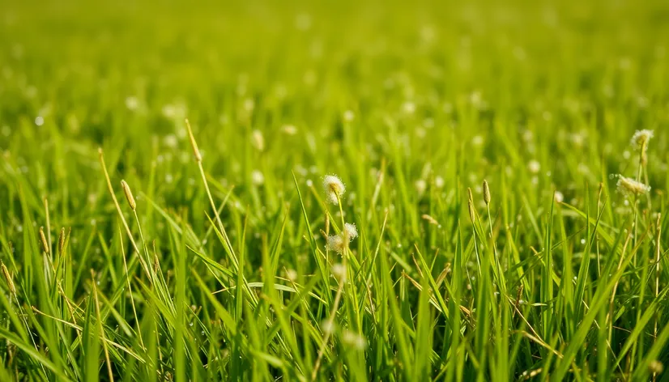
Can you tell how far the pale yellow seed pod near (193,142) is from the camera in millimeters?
418 millimeters
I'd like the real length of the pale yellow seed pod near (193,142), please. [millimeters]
25 millimeters
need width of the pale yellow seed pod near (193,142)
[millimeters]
3 millimeters
